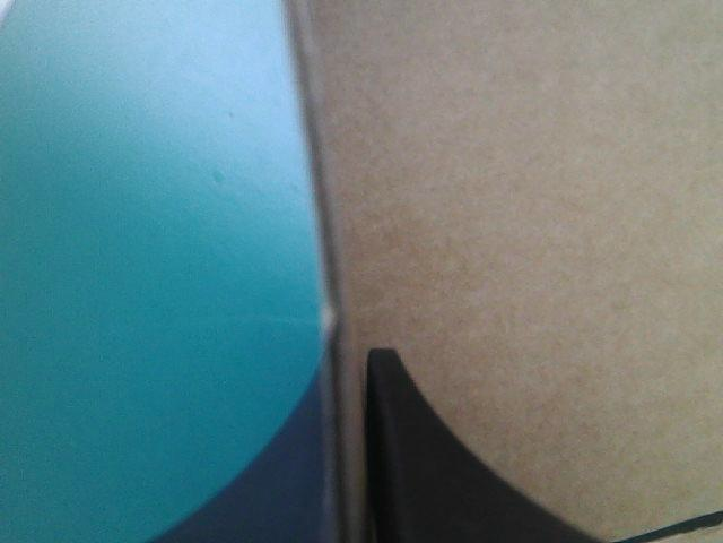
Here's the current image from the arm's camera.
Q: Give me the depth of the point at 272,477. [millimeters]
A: 72 millimeters
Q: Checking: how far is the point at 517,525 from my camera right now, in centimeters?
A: 6.0 centimeters
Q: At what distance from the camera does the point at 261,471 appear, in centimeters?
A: 7.4 centimeters
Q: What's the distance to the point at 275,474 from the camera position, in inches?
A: 2.9 inches
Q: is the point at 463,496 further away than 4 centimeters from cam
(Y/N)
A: Y
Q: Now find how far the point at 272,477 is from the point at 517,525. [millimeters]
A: 30 millimeters
